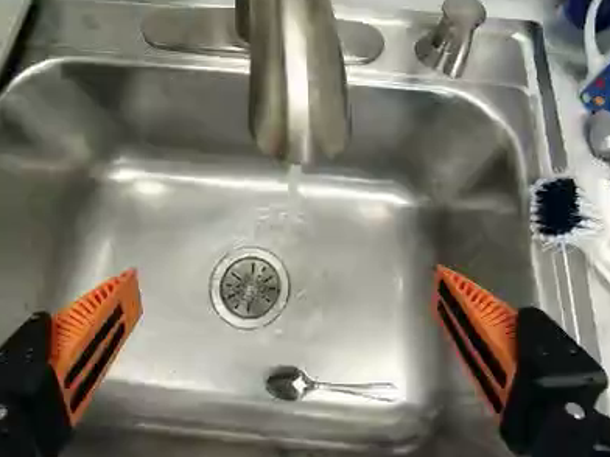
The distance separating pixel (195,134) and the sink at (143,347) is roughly 29.3 cm.
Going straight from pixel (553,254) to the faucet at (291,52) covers 32.8 cm.
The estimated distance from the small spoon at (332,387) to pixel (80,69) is 48.8 cm.
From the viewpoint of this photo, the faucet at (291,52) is 15.9 cm away.
